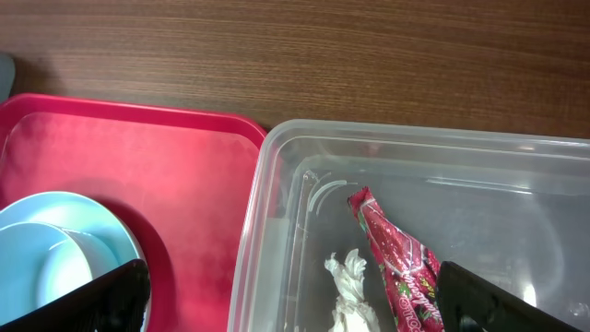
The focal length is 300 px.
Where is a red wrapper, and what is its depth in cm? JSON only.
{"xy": [408, 263], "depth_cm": 21.3}
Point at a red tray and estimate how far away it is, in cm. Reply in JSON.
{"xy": [159, 160], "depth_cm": 27.2}
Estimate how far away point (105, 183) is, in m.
0.276
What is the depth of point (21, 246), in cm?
25.5
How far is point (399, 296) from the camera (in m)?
0.206
